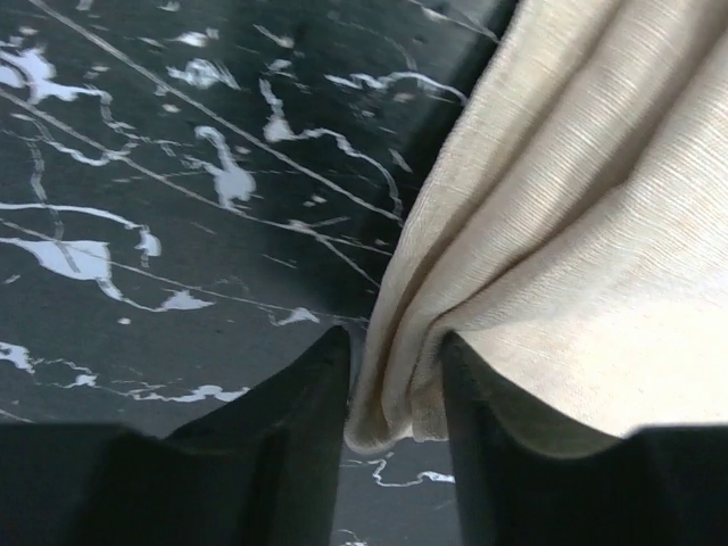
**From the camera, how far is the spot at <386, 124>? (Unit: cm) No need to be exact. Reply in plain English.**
The camera sees the spot at <386, 124> at a depth of 12 cm.

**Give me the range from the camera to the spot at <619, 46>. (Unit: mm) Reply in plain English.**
In this image, the depth of the spot at <619, 46> is roughly 106 mm.

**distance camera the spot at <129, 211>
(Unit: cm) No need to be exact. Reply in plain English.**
Looking through the camera, the spot at <129, 211> is about 13 cm away.

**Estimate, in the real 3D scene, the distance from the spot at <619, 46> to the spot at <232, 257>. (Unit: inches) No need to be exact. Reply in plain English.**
The 3D distance between the spot at <619, 46> and the spot at <232, 257> comes to 4 in.

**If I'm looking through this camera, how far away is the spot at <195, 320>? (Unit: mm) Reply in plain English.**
The camera sees the spot at <195, 320> at a depth of 151 mm.

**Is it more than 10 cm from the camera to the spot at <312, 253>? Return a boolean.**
true

